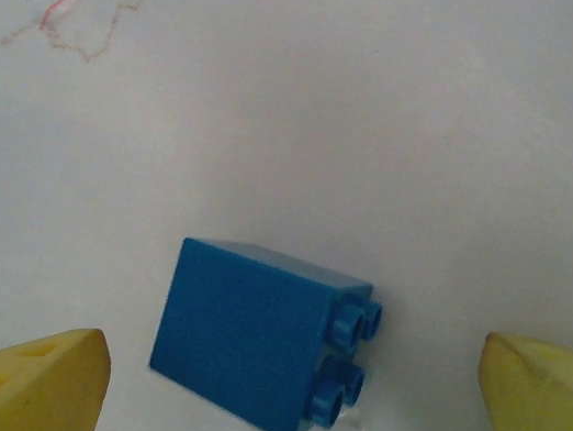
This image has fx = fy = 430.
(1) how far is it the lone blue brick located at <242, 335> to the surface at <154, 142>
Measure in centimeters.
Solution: 8.5 cm
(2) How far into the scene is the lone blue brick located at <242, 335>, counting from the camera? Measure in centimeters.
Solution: 9.0 cm
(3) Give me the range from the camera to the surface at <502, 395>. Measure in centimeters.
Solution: 8.7 cm
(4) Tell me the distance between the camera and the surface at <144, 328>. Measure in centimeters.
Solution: 14.0 cm
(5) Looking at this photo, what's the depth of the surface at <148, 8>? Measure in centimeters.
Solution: 15.7 cm
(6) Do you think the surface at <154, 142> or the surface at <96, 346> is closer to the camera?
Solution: The surface at <96, 346>
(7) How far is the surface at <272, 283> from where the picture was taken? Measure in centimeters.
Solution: 8.8 cm
